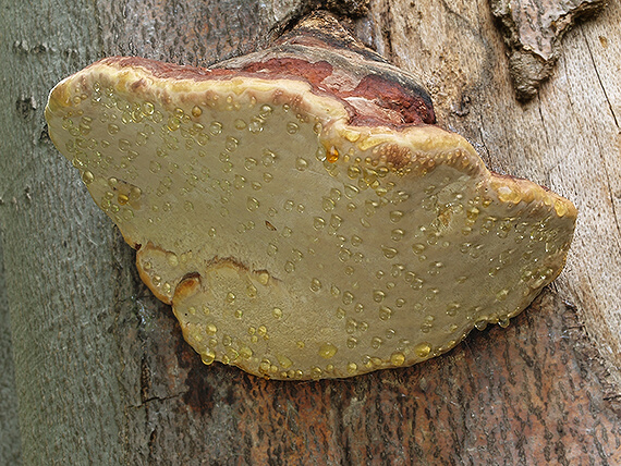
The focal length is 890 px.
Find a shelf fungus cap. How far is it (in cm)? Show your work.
Location: (307, 207)
Opposite edges: (46, 115), (543, 285)
Size in the image = √((543 - 46)² + (285 - 115)²) = 525 px
True size ≈ 16.0 cm
Distance = focal length × true size / size in the image = 890 × 16.0 / 525 = 27.1 cm
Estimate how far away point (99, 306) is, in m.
0.317
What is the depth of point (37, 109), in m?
0.343
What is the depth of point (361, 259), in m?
0.267
